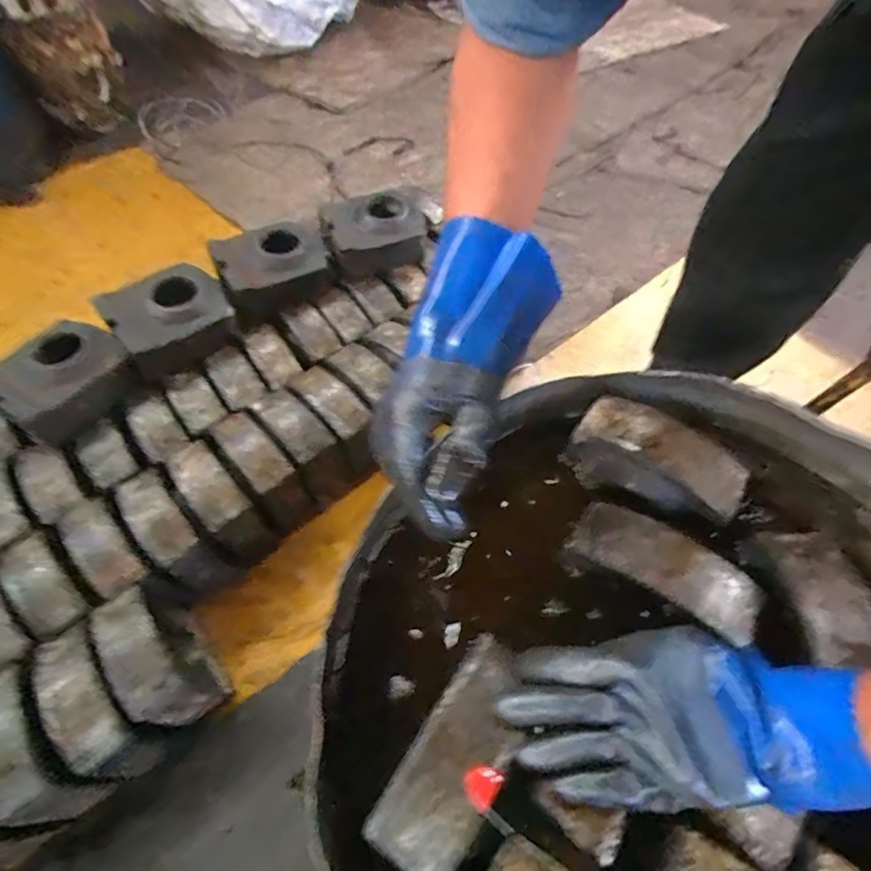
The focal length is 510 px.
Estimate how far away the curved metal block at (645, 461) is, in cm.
49.5
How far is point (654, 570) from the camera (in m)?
0.416
